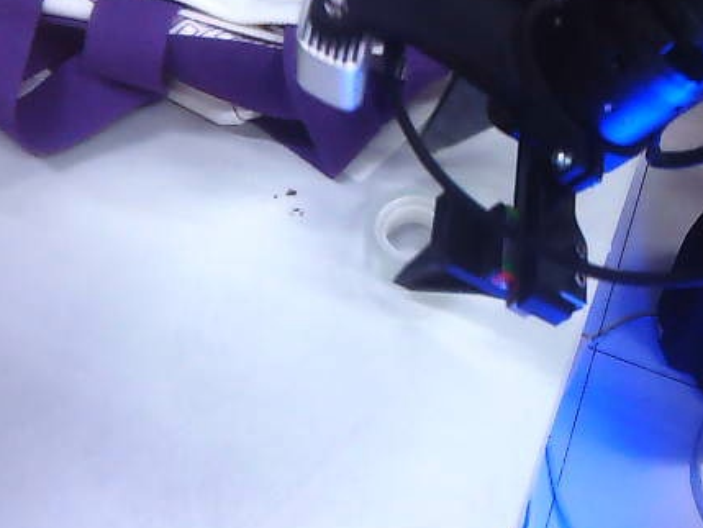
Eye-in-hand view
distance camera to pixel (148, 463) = 12.1in
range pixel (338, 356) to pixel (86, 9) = 7.5in
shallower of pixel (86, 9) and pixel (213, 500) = Pixel (213, 500)
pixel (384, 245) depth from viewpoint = 13.8in
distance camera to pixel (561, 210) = 9.8in
